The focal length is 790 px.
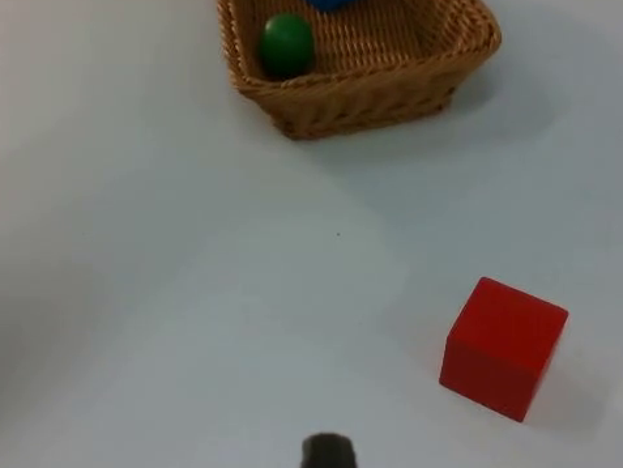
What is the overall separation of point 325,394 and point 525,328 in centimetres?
11.5

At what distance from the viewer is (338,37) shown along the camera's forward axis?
66.8 cm

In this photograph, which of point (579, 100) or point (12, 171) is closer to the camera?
point (12, 171)

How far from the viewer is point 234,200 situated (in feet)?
1.83

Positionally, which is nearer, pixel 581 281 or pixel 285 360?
pixel 285 360

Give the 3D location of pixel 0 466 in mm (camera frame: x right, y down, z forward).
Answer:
(-167, 125, 418)

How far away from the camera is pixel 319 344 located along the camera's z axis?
472mm

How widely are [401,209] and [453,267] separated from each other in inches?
2.36

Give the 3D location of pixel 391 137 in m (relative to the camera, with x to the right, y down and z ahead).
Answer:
(0.059, -0.071, 0.601)

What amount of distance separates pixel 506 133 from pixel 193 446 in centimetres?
33.1

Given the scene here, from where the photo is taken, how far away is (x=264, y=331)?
1.570 feet

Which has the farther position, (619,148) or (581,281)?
(619,148)

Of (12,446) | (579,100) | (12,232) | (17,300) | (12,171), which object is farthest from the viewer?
(579,100)

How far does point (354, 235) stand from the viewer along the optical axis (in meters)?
0.53

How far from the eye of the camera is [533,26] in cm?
69.6

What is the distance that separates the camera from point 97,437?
430 millimetres

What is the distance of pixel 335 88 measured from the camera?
54.2 cm

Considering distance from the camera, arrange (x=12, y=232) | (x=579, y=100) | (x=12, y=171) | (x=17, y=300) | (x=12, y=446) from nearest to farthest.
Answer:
(x=12, y=446) → (x=17, y=300) → (x=12, y=232) → (x=12, y=171) → (x=579, y=100)

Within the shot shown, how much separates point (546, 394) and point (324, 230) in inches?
6.95

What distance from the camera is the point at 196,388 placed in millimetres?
451

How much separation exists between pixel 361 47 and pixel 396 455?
35.8 centimetres

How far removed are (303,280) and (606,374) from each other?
0.18m

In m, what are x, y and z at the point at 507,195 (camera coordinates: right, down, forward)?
(0.134, -0.026, 0.557)
